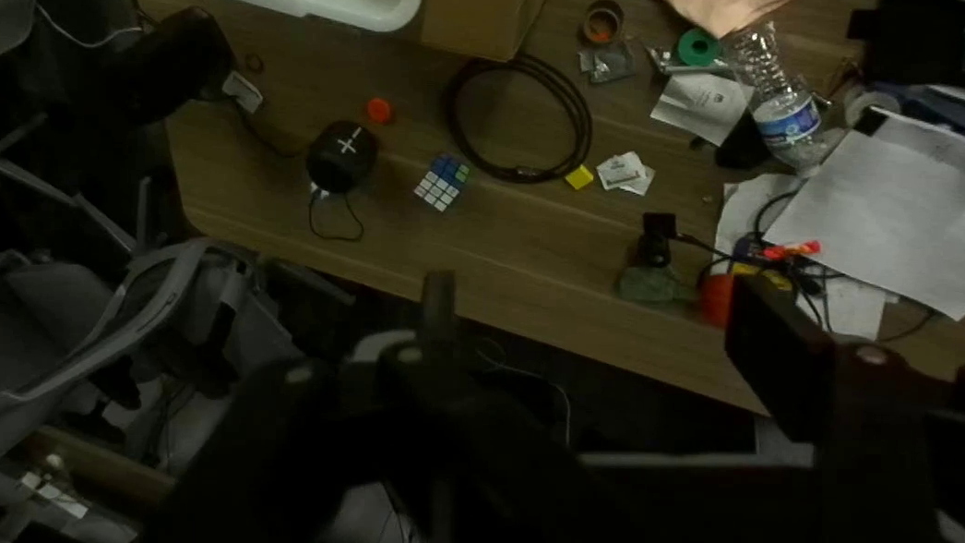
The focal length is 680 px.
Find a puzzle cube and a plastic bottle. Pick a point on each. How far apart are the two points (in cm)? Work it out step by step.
Puzzle cube: pixel (442, 182), depth ~ 103.3 cm
Plastic bottle: pixel (786, 119), depth ~ 78.2 cm
Gap across the image ~ 41.3 cm
Depth gap = 103.3 - 78.2 = 25.1 cm
Straight-line distance = sqrt(gap across the image**2 + depth gap**2) = sqrt(41.3**2 + 25.1**2) = 48.3 cm
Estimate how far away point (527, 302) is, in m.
1.20
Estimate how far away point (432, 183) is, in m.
1.04
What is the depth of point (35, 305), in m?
2.17
